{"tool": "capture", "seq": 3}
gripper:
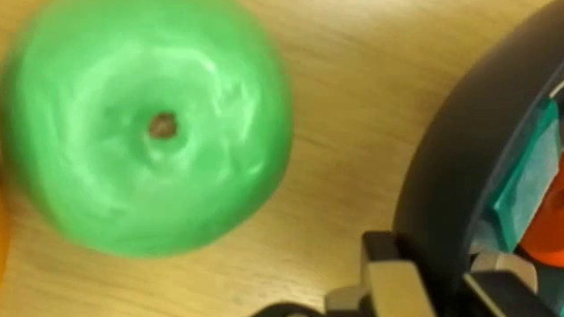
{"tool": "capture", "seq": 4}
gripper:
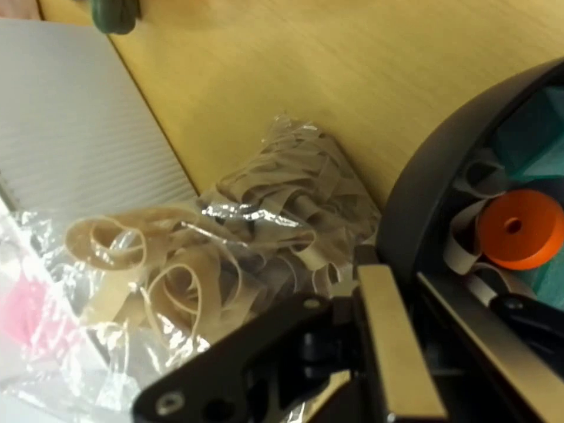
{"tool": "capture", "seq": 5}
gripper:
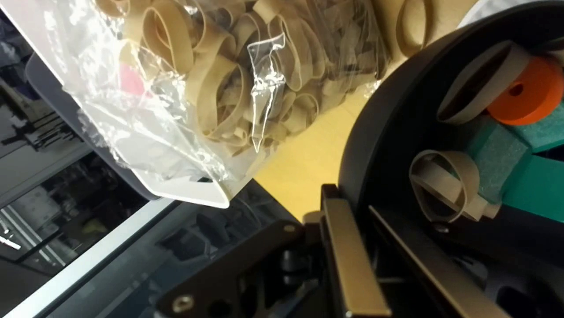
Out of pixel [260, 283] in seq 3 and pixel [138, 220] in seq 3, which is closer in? It looks like pixel [138, 220] in seq 3 is nearer.
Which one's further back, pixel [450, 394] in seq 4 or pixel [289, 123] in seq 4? Pixel [289, 123] in seq 4 sits farther back.
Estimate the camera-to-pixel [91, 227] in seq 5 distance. I'd estimate 4.319 m.
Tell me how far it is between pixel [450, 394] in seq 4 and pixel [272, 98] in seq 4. Just about 0.282 m.
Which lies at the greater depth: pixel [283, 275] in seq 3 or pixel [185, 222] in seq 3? Looks like pixel [283, 275] in seq 3.
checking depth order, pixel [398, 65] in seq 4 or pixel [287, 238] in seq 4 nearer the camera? Pixel [287, 238] in seq 4 is the nearer one.
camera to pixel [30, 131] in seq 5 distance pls Estimated at 3.712 m.
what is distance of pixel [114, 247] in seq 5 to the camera Looks like 1.985 m.
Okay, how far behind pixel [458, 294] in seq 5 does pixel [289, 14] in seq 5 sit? Close to 0.135 m.
